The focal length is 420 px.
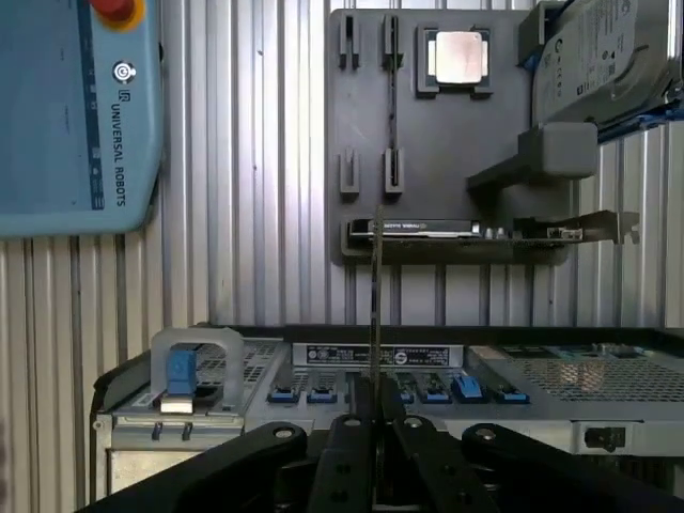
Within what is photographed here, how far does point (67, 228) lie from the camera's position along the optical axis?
328 mm

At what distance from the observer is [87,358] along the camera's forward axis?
1.192ft

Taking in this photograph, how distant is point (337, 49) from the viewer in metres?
0.35

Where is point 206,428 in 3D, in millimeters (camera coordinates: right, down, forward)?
(-64, 79, 199)

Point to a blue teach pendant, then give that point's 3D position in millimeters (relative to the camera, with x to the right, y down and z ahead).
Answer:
[80,118], at (-205, -113, 327)

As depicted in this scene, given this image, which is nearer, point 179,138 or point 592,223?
point 592,223

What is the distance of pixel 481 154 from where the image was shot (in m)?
0.36

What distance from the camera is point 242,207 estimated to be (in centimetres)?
36.4

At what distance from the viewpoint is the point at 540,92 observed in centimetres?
33.9

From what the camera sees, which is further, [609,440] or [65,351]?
[65,351]

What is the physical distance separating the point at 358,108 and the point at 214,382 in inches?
9.64

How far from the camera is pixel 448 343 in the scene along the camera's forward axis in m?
0.35

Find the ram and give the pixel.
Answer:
(375, 299)

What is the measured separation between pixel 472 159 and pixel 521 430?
0.763ft

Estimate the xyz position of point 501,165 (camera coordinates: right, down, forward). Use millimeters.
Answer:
(109, -65, 285)

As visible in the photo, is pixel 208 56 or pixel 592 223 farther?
pixel 208 56

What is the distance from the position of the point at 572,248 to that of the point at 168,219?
0.35 metres

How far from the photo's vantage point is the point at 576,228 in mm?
291

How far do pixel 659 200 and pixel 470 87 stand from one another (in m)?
0.20
